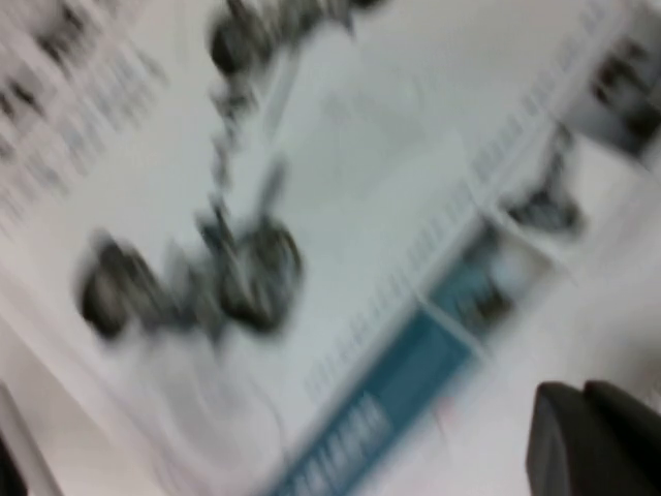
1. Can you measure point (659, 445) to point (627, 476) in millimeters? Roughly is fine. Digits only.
11
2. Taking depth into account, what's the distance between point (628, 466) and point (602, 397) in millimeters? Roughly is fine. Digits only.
22
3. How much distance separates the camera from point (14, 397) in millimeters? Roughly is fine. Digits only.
386
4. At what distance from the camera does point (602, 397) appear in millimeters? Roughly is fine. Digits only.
107
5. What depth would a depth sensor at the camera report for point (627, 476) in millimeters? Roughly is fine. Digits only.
84
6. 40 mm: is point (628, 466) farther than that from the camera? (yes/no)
Yes
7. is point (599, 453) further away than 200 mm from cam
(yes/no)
No
